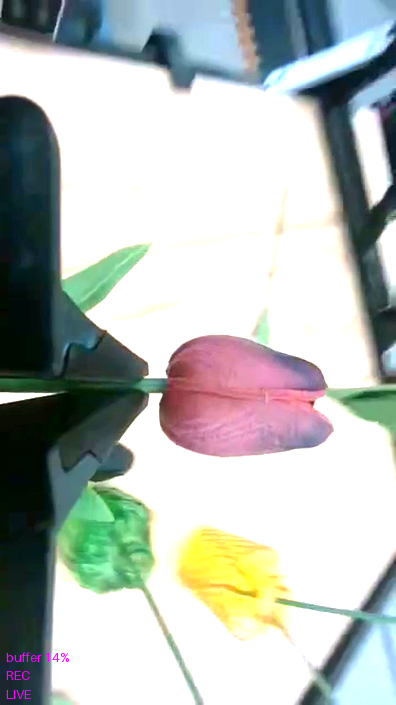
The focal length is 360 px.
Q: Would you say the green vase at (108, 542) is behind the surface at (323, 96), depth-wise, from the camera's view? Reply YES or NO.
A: NO
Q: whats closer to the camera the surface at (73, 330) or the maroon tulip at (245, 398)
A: The surface at (73, 330), it seems.
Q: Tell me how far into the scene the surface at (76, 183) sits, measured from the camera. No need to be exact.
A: Approximately 29 centimetres.
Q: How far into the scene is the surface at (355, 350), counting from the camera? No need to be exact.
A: Roughly 54 centimetres from the viewpoint.
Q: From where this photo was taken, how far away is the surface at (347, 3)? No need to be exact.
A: 54 centimetres.
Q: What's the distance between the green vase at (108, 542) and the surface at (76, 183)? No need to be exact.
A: About 28 centimetres, straight-line.
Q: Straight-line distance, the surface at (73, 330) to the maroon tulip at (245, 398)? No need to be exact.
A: 5 centimetres or so.
